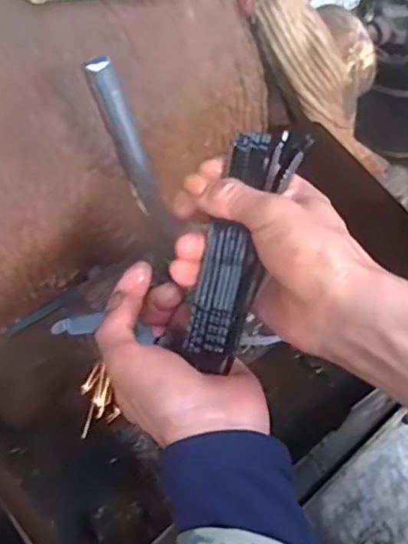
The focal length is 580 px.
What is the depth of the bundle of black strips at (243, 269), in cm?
36.3
